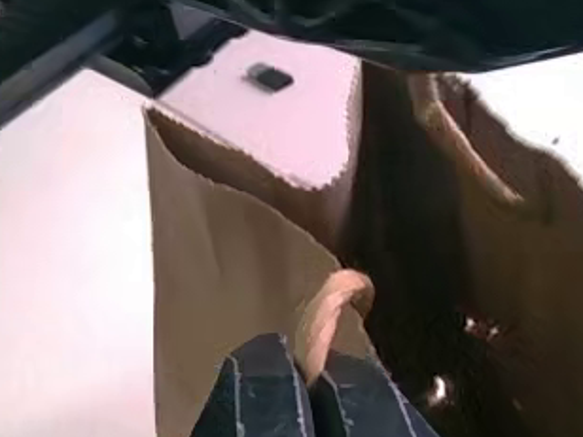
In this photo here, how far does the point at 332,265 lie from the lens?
10.4 cm

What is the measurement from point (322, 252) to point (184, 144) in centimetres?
3.3

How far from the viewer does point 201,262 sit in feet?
0.419

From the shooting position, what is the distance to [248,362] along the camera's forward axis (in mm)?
80

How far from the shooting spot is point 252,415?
0.070m

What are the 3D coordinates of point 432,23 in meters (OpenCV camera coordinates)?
(0.015, -0.021, 0.084)

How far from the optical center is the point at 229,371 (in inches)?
3.05

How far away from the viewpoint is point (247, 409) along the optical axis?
70mm

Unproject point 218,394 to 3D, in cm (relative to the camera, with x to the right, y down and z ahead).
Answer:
(-0.7, 1.8, 7.4)

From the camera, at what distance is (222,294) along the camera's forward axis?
0.127 metres

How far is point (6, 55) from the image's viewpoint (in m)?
0.110

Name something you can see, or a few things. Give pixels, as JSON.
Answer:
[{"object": "pale cord handle", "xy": [337, 307]}]
